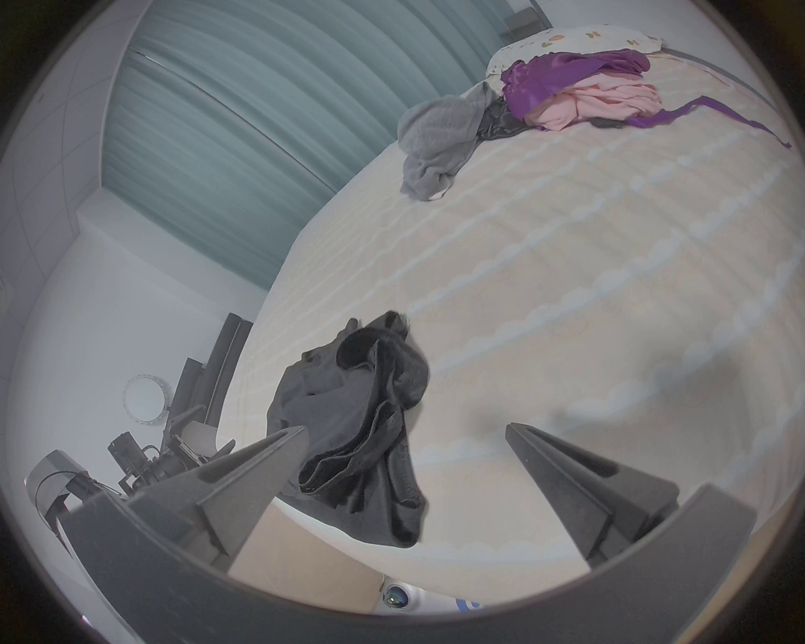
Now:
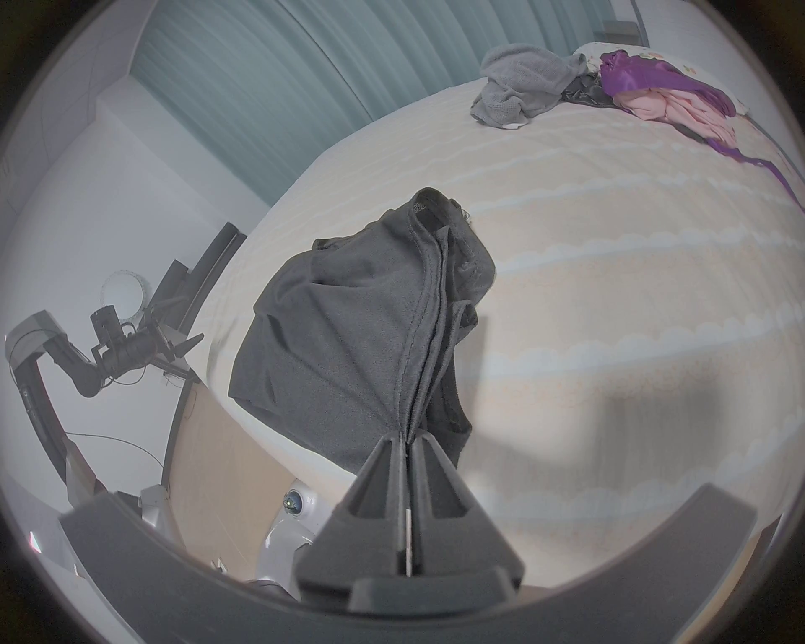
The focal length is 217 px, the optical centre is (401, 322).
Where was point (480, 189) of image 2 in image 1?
[414, 285]
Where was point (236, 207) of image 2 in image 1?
[235, 297]
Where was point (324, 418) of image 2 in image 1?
[333, 503]
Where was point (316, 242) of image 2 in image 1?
[303, 354]
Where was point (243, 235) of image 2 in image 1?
[248, 323]
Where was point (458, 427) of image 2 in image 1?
[414, 503]
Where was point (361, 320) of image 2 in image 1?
[343, 430]
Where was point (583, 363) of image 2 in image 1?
[494, 447]
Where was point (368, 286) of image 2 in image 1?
[343, 400]
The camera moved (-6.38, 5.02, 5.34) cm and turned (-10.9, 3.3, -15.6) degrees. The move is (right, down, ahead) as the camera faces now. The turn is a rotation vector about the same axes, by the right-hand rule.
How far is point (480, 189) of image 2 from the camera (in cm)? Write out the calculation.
In image 1: (414, 285)
Lens distortion: too large to triangulate
Estimated depth ≈ 20.1 cm
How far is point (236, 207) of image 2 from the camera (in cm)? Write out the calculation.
In image 1: (235, 297)
Lens distortion: too large to triangulate
Estimated depth ≈ 179.4 cm
